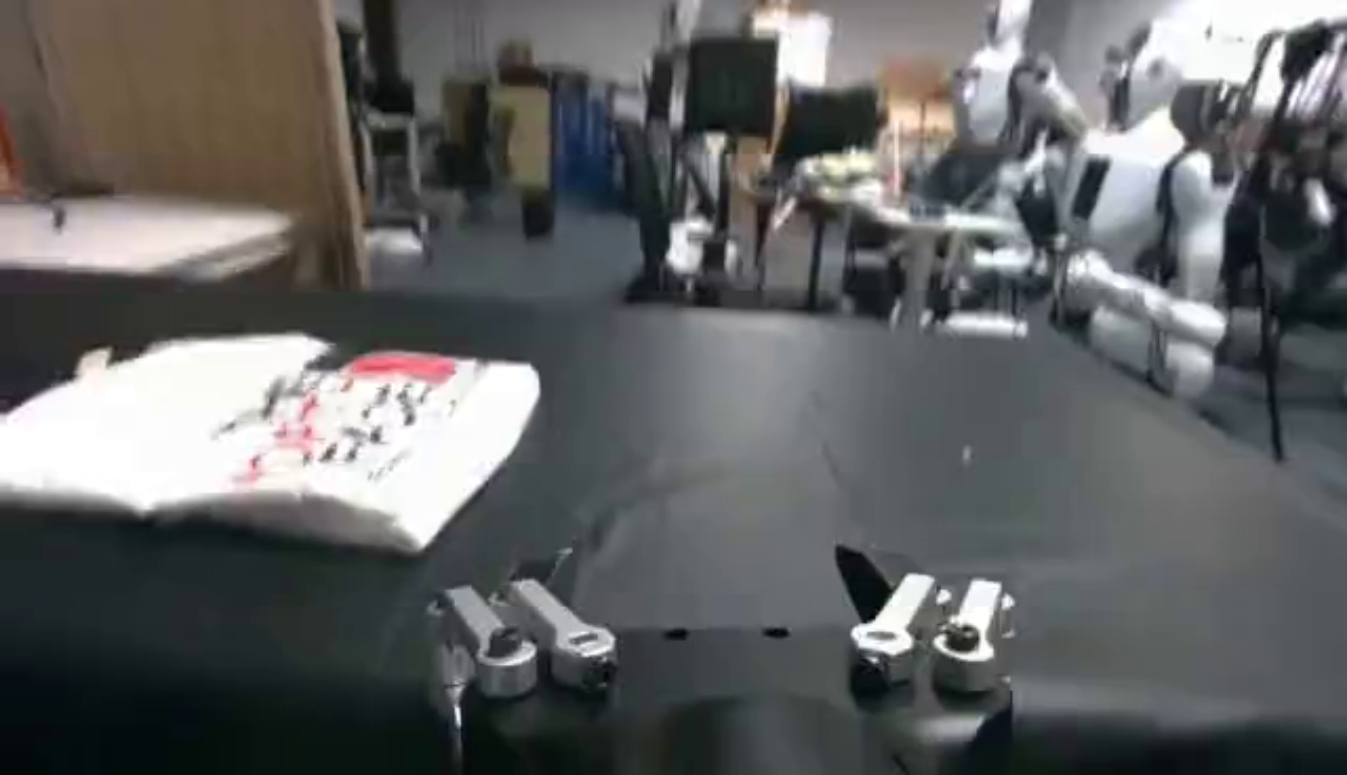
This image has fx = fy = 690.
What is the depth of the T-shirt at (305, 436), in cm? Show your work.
Actual size ≈ 30.5 cm
Edges: (25, 402), (504, 461)
Apparent size = √((504 - 25)² + (461 - 402)²) = 483 px
Distance = focal length × actual size / apparent size = 690 × 30.5 / 483 = 43.6 cm
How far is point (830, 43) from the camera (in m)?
6.630
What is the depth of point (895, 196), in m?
2.187
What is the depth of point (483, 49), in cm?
703.8
